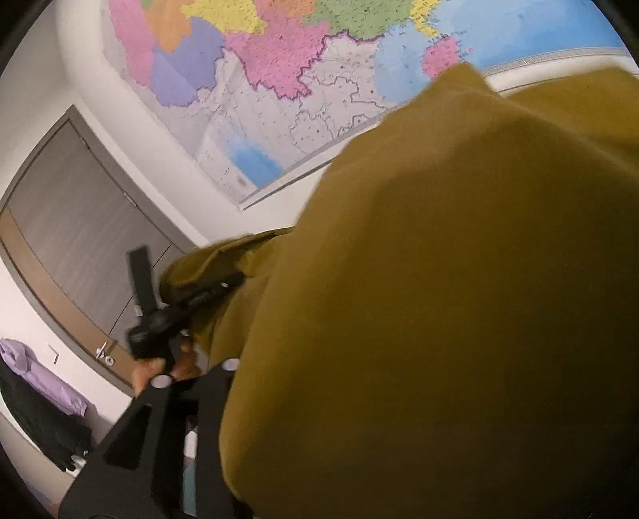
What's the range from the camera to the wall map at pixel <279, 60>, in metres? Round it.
0.19 m
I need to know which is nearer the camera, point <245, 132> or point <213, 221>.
Point <245, 132>
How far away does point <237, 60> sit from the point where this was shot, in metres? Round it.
0.21 m
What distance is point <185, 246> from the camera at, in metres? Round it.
1.12 m
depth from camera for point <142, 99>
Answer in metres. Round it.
0.37 m
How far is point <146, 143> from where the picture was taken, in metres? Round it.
0.57 m
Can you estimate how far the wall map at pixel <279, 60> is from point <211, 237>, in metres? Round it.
0.99 m
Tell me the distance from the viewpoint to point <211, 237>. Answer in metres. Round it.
1.06 m
